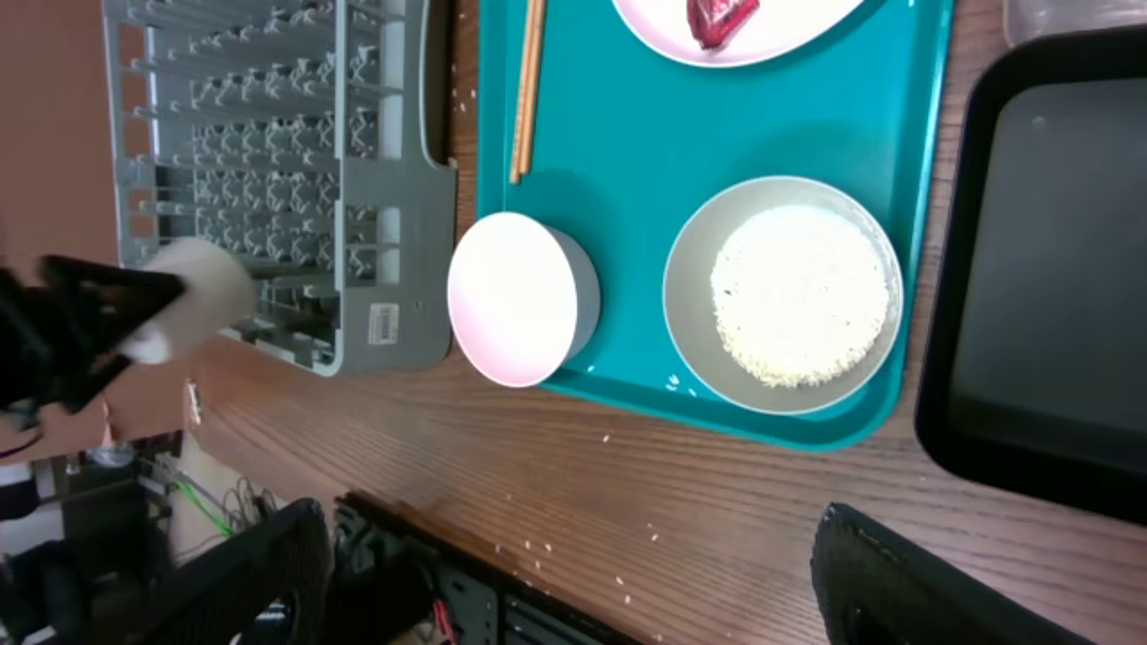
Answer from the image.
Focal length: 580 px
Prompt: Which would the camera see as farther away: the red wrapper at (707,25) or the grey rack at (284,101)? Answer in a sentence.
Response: When the red wrapper at (707,25) and the grey rack at (284,101) are compared by camera distance, the farther is the grey rack.

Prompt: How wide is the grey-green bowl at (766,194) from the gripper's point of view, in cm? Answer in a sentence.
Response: The grey-green bowl at (766,194) is roughly 12.1 cm across.

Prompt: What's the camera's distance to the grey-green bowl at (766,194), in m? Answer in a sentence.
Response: From the viewpoint of this photo, the grey-green bowl at (766,194) is 0.310 m away.

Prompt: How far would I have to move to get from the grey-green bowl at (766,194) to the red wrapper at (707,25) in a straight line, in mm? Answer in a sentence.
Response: The red wrapper at (707,25) lies at a distance from the grey-green bowl at (766,194) of about 107 mm.

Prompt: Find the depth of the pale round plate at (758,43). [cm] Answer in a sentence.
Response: The pale round plate at (758,43) appears at a camera distance of 31.8 cm.

